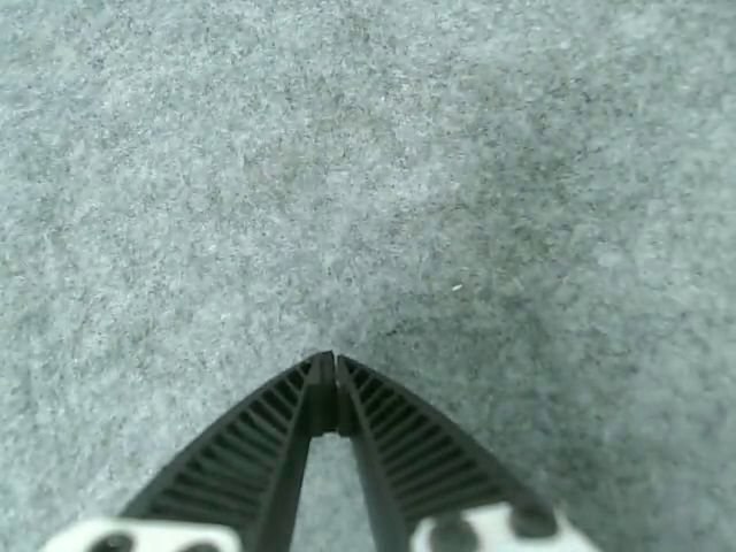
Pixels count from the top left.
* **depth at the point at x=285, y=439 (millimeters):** 98
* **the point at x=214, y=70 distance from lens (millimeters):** 199
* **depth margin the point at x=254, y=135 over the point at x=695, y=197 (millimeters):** 33
